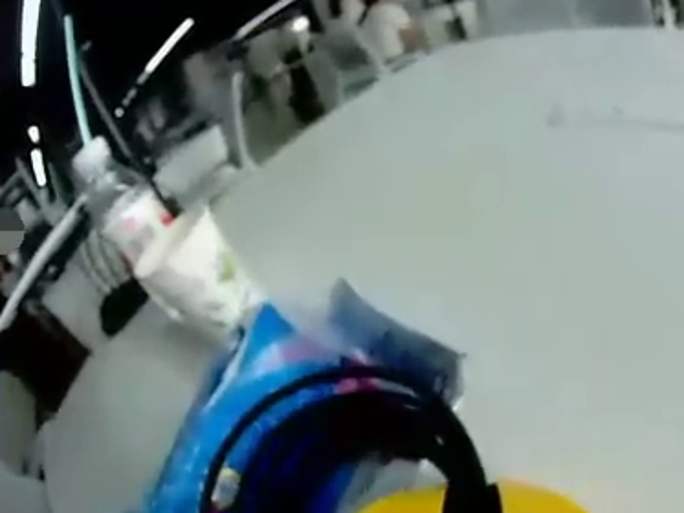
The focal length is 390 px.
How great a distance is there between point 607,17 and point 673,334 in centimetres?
91.8

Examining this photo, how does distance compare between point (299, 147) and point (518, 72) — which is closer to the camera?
point (518, 72)

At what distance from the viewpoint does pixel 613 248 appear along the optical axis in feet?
0.54

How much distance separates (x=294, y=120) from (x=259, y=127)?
0.45 m

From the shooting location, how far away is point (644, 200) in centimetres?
17.9

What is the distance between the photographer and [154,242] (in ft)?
0.89

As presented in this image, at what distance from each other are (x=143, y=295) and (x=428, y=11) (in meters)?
2.89

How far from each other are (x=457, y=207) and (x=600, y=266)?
114 millimetres

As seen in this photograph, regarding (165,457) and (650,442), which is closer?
(650,442)

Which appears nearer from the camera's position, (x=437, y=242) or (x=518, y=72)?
(x=437, y=242)

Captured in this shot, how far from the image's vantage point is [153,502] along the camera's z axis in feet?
0.42

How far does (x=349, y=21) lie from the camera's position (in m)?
2.73

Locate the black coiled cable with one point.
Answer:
[334, 464]

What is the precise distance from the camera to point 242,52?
4167 millimetres

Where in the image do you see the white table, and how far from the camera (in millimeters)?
(679, 266), 135 millimeters

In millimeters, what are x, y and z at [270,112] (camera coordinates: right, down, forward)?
(-953, -1738, 4505)

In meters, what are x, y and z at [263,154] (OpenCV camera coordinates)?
(-0.862, -1.055, 3.941)

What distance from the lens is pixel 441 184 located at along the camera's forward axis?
11.63 inches

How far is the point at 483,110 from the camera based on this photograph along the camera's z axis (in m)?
0.39

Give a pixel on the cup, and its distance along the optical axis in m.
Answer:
(193,270), 0.230 m

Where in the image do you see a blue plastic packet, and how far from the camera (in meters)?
(195,484), 0.138 meters
